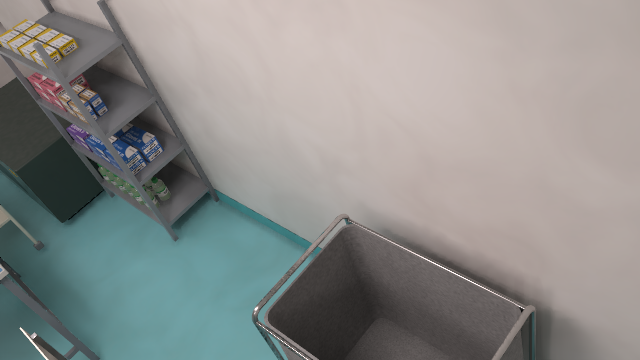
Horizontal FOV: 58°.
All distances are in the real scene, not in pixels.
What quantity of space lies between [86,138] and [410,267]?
2.289 meters

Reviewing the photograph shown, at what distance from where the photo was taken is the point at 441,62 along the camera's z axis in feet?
5.003

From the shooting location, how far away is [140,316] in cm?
325.9

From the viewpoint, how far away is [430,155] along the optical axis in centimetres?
185.1

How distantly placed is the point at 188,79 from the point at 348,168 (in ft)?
3.181

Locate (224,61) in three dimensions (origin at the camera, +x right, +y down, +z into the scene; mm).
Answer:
(-391, -486, 2360)

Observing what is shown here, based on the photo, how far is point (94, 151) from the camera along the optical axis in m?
3.506

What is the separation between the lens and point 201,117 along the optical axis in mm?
2972

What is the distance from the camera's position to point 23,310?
11.581ft

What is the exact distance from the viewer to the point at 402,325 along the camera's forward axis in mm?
2612

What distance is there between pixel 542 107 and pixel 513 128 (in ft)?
0.416

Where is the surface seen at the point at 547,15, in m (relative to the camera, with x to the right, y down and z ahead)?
(0.480, -0.347, 1.216)

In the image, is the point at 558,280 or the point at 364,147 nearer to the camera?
the point at 558,280

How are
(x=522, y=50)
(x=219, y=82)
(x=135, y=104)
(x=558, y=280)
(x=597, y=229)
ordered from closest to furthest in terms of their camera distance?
1. (x=522, y=50)
2. (x=597, y=229)
3. (x=558, y=280)
4. (x=219, y=82)
5. (x=135, y=104)

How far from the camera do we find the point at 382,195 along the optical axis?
88.65 inches

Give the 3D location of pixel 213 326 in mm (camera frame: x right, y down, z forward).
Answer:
(-570, 784, 3082)

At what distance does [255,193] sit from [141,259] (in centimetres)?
91.6

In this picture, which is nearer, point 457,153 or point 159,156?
point 457,153

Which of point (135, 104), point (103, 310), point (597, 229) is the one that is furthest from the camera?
point (103, 310)

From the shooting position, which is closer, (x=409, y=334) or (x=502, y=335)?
(x=502, y=335)

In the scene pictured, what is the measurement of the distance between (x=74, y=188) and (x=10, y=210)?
74.5 cm

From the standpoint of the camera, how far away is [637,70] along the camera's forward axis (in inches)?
45.91

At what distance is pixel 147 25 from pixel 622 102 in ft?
6.778
